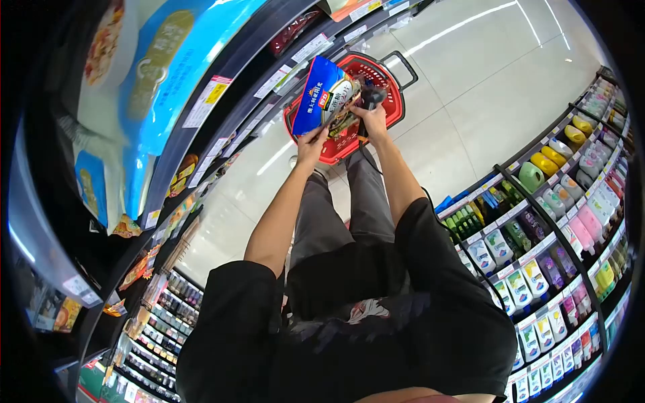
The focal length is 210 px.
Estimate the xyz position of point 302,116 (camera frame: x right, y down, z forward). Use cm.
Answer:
(-7.5, -29.4, 64.6)

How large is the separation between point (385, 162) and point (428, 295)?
30.9 centimetres

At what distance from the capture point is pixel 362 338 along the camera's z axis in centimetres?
21.1

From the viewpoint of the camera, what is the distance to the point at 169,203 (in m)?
0.540

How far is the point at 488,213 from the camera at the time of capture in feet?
3.324

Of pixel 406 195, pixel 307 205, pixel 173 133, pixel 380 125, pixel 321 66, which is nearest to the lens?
pixel 173 133

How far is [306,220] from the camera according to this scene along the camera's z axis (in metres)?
0.745

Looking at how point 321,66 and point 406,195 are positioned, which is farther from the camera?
point 321,66

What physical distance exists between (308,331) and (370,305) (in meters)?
0.118

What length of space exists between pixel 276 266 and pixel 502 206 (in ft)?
4.295

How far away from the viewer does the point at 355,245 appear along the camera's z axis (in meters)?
0.548

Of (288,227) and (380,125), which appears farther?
(380,125)

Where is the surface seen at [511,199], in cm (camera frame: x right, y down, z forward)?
(114.0, -3.3, 87.2)

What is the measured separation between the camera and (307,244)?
602 mm

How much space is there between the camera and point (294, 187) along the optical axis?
18.32 inches

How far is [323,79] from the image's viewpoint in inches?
23.68

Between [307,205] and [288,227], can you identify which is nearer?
[288,227]

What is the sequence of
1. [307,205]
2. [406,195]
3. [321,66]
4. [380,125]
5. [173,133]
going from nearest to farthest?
[173,133] < [406,195] < [380,125] < [321,66] < [307,205]

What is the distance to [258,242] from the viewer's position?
0.378 m

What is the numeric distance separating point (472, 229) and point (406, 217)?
0.986 meters

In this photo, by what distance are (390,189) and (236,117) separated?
429mm

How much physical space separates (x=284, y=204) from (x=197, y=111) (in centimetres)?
26.3

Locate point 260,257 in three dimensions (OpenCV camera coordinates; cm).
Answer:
(-11.7, 9.7, 35.7)
